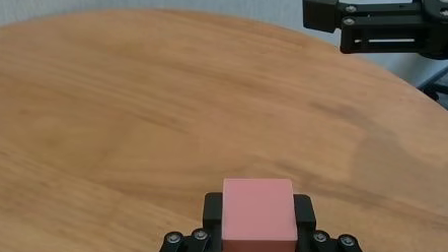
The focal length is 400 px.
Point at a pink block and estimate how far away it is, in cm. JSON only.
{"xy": [258, 214], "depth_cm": 16.0}
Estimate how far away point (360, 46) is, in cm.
19.5
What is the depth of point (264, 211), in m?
0.162
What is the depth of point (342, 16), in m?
0.197
